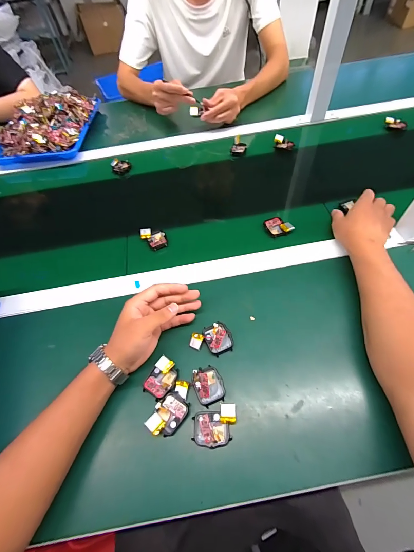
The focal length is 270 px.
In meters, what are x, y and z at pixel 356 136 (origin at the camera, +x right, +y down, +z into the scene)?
(0.403, -0.374, 0.713)

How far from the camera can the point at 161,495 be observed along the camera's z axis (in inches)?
11.90

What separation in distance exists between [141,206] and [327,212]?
2.791 feet

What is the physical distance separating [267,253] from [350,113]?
51.1cm

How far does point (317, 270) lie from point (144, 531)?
1.672 feet

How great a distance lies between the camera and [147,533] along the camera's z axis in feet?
1.405

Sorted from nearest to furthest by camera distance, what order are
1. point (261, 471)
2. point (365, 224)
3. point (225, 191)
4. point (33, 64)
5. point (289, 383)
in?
point (261, 471) → point (289, 383) → point (365, 224) → point (225, 191) → point (33, 64)

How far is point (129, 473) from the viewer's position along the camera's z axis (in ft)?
1.026

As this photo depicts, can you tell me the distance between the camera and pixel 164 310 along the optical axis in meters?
0.360

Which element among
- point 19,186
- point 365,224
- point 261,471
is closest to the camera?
point 261,471

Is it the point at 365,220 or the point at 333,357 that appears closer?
the point at 333,357

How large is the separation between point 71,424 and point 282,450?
250 mm

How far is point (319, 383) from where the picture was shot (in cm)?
35.6

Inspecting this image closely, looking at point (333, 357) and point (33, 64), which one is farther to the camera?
point (33, 64)

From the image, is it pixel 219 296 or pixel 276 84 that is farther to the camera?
pixel 276 84

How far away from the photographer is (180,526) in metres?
0.417

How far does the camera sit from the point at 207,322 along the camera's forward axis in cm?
41.1

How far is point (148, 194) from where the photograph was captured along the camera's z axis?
1150 millimetres

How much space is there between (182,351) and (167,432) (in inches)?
4.08

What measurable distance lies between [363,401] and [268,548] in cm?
26.5

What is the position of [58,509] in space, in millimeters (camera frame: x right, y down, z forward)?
(-165, 259, 295)

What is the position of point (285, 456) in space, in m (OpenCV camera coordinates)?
(0.093, 0.215, 0.315)

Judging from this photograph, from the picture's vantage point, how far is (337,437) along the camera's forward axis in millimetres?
320
